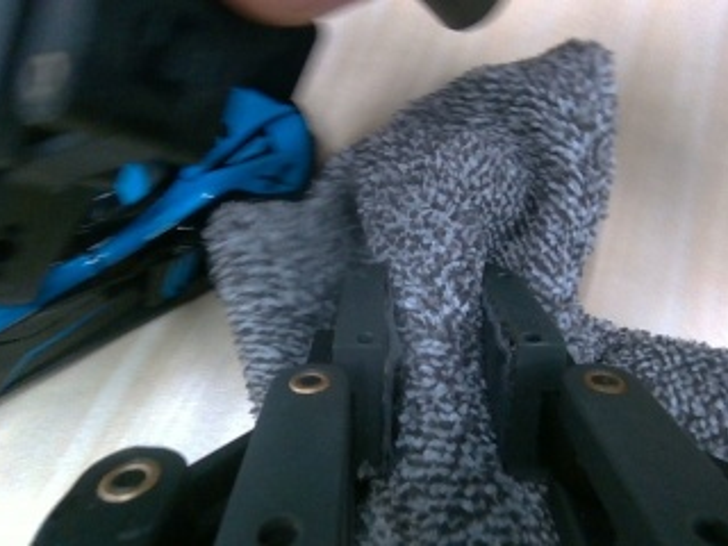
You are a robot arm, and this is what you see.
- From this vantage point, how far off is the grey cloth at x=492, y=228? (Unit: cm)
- 9.8 cm
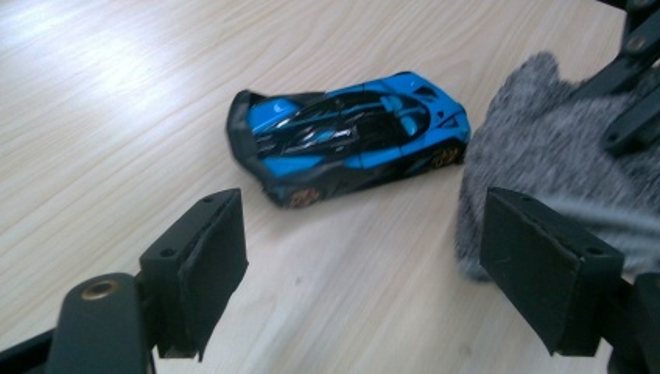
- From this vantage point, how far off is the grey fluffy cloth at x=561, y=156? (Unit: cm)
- 14.5 cm
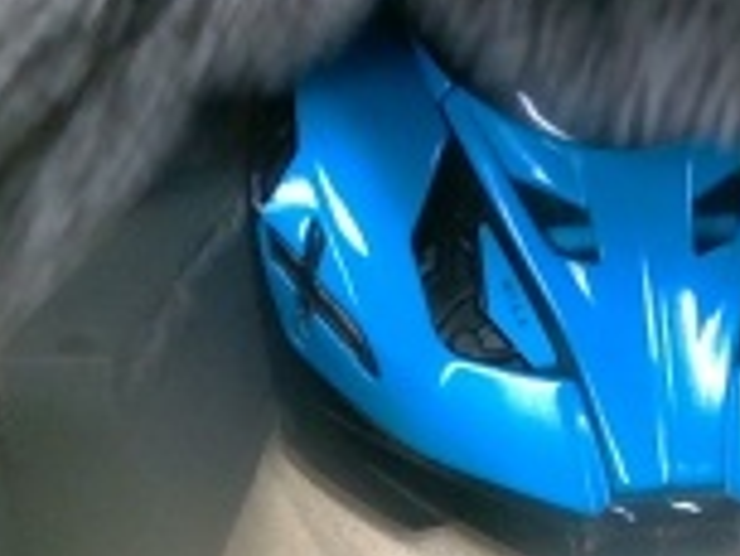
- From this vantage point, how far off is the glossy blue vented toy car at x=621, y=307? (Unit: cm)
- 7.4 cm
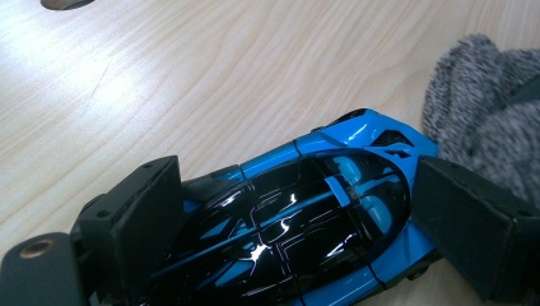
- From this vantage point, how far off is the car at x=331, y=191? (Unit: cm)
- 8.5 cm
